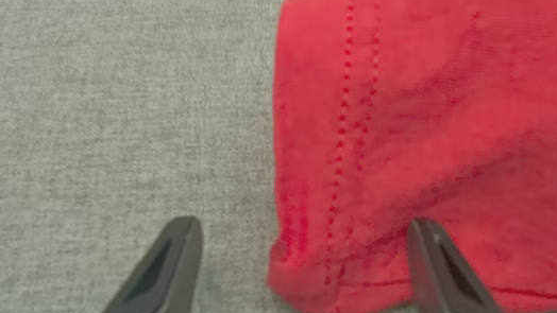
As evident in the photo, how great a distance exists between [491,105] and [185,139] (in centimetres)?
7.2

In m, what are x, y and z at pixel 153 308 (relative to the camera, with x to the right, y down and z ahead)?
(-0.020, 0.024, 0.081)

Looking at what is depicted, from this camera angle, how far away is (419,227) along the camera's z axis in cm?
9.7

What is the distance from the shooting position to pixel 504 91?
0.098m

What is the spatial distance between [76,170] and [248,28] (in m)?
0.066

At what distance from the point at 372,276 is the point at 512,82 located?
0.150 feet

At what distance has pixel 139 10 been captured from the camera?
0.546 feet

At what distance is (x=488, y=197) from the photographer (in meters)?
0.101

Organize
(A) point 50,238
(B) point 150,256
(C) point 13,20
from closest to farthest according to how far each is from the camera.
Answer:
(B) point 150,256, (A) point 50,238, (C) point 13,20

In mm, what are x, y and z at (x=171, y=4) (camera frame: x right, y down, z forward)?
(-33, -47, 168)

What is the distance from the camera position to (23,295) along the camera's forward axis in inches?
4.28

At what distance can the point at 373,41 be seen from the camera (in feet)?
0.313

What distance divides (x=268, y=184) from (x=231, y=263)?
22mm

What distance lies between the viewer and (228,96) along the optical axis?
14.2cm

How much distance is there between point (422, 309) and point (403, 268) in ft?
0.045

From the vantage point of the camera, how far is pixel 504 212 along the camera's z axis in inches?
4.01

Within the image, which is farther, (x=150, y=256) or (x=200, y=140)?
(x=200, y=140)

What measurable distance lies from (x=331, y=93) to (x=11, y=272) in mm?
79

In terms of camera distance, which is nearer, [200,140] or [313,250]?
[313,250]

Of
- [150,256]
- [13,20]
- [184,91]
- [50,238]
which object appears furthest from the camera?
[13,20]

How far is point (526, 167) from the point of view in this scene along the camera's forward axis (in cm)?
9.9

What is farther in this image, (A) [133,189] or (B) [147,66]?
(B) [147,66]

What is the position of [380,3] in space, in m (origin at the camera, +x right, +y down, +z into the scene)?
(0.019, -0.028, 0.098)
